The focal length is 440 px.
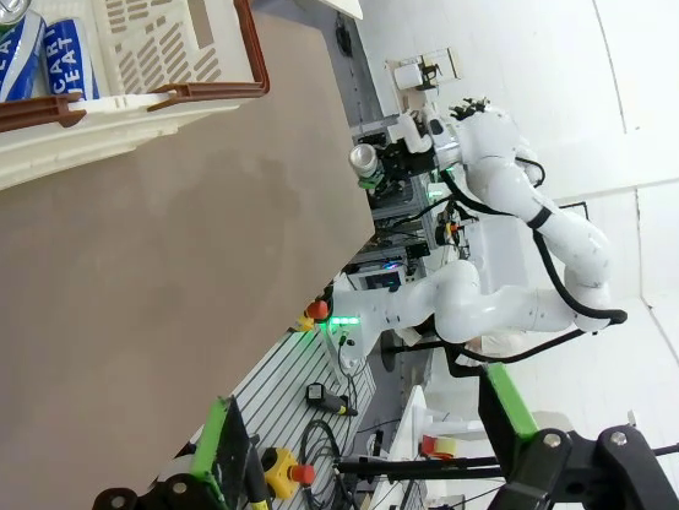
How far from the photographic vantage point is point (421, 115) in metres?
0.778

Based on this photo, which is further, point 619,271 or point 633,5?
point 619,271

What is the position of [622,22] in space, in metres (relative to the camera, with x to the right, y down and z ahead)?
(2.776, -2.344, 3.336)

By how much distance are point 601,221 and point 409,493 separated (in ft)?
13.338

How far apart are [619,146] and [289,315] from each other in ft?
14.580

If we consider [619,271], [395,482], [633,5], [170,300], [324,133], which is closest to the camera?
[170,300]

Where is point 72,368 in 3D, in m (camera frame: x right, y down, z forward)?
(-0.265, 0.110, 0.375)

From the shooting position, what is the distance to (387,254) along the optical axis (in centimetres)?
332.6

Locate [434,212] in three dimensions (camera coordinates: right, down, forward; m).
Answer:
(0.675, -0.304, 3.092)

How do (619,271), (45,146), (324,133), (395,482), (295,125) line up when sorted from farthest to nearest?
(619,271), (395,482), (324,133), (295,125), (45,146)

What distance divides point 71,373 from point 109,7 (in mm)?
423

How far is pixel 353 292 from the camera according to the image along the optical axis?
1210 millimetres

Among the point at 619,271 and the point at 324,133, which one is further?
the point at 619,271

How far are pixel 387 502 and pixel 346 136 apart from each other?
105.2 cm

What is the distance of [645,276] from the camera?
4.091m

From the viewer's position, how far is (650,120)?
11.734ft

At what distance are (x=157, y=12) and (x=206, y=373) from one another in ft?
1.482

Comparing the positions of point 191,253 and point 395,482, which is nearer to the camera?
point 191,253

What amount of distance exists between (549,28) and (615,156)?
1477mm

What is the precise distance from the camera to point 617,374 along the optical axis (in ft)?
10.156

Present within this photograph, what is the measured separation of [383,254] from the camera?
3.348m

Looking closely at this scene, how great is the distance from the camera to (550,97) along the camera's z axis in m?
4.019

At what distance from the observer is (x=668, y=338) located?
3175 millimetres
